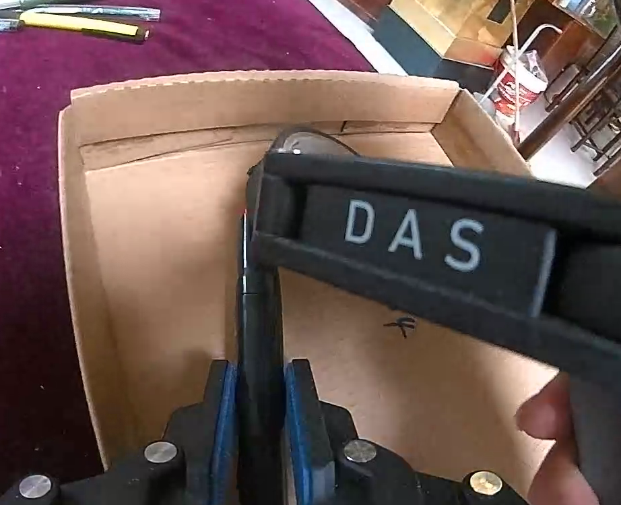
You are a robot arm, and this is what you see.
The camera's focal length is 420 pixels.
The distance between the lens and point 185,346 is 5.3 inches.
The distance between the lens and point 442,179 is 1.8 inches.
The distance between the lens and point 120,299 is 5.3 inches.
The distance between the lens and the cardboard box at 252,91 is 6.4 inches.
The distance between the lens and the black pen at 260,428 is 4.3 inches.
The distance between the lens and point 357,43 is 75.2 inches.
